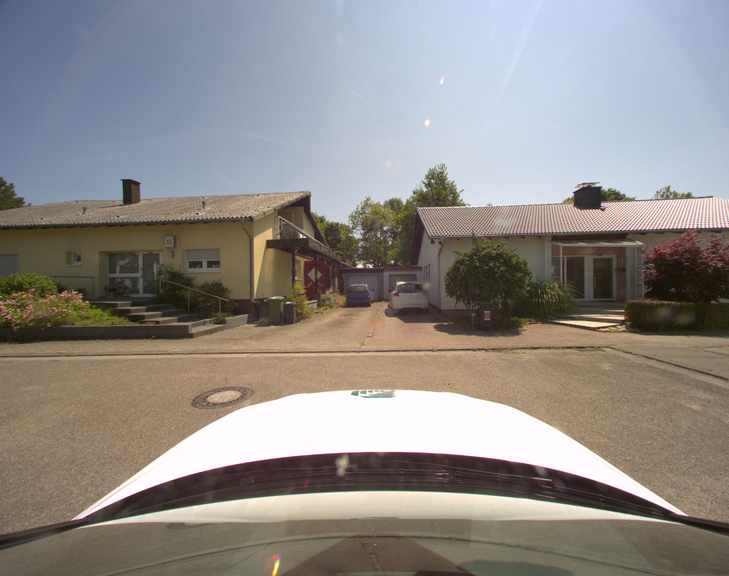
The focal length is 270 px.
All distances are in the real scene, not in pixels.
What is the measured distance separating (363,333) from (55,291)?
432 inches

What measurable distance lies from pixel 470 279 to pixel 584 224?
7891 millimetres

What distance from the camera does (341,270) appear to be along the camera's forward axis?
22.6 meters

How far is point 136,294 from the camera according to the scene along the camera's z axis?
1203 cm

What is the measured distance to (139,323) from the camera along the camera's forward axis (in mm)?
8363

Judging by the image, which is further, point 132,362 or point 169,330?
point 169,330

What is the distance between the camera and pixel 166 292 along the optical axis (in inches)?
434

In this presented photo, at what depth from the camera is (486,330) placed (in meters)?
8.56

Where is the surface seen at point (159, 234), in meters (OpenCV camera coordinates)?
(-8.86, -2.15, 11.53)

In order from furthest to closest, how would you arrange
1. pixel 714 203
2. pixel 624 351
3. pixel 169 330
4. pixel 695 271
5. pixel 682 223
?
1. pixel 714 203
2. pixel 682 223
3. pixel 695 271
4. pixel 169 330
5. pixel 624 351

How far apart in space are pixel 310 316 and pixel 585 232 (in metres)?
12.4

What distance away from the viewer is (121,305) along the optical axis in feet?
29.4

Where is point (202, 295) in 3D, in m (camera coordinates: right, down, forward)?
(-6.62, 0.35, 10.82)

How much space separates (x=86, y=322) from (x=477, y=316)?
12358 millimetres

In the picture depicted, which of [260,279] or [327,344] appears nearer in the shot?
[327,344]

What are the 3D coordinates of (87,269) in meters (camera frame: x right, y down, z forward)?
(-12.29, -0.72, 11.86)

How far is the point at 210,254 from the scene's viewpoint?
453 inches

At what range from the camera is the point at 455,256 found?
407 inches

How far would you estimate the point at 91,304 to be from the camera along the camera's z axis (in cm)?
917

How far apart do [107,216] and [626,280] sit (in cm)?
2338

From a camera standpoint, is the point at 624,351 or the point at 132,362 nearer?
the point at 132,362

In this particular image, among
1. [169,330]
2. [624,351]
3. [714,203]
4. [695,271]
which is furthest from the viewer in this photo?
[714,203]

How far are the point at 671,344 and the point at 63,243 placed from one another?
21.6 metres
